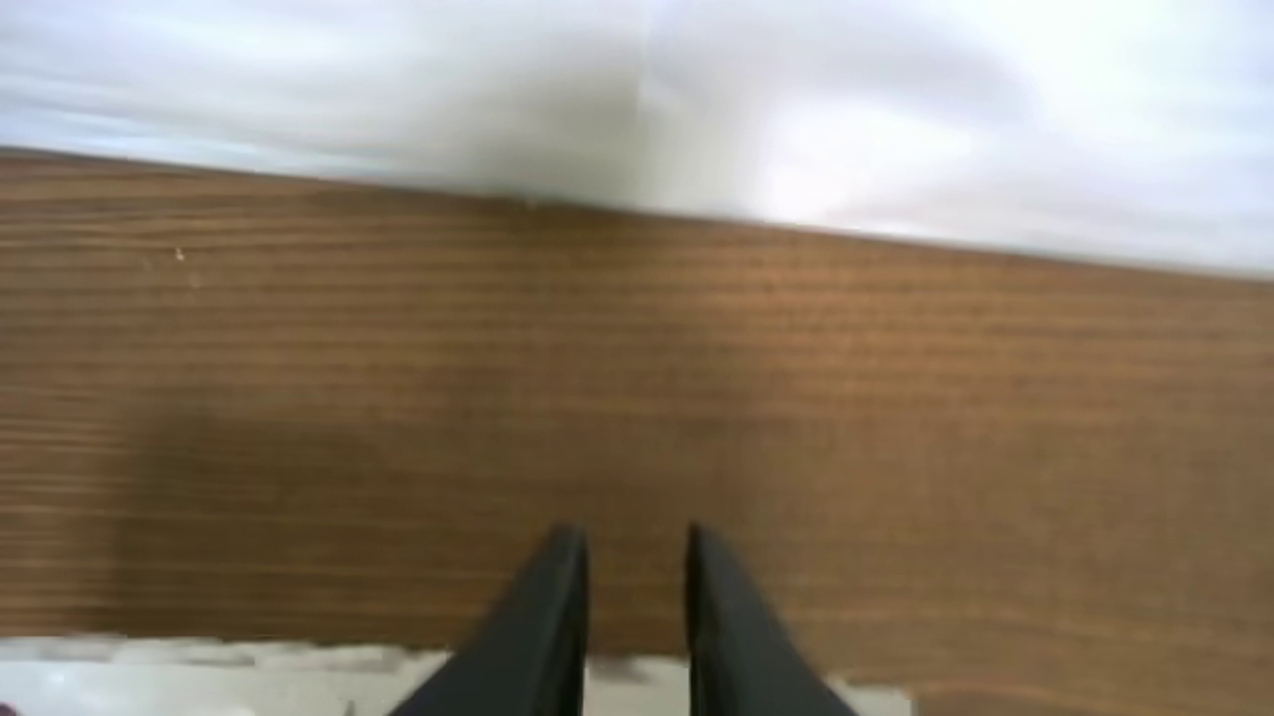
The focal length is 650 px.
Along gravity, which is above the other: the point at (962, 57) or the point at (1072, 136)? The point at (962, 57)
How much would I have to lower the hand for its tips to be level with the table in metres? 0.10 m
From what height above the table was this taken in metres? 0.20 m
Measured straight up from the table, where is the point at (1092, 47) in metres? 0.09 m
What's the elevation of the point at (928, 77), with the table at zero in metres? 0.07 m
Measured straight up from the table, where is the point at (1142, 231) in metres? 0.02 m
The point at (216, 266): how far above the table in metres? 0.00 m
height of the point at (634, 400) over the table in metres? 0.00 m
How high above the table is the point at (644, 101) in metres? 0.05 m
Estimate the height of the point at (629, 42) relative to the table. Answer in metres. 0.07 m
